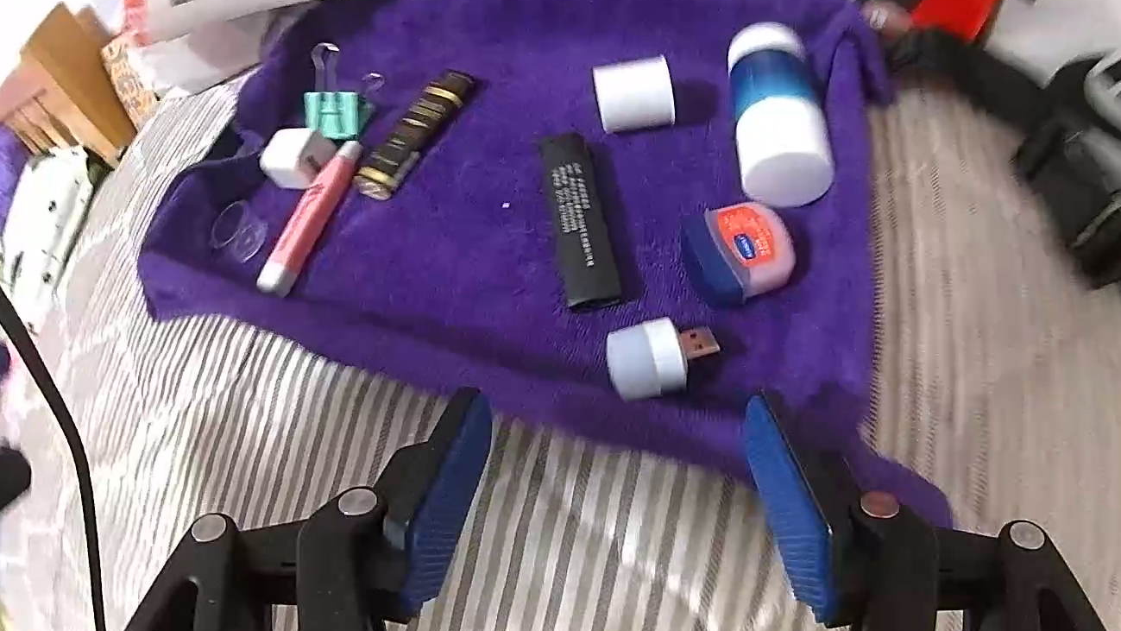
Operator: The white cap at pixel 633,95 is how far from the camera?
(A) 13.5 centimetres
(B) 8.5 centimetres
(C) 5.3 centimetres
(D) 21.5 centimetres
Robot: (D)
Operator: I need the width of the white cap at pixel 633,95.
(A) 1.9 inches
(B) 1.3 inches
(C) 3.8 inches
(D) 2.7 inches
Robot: (B)
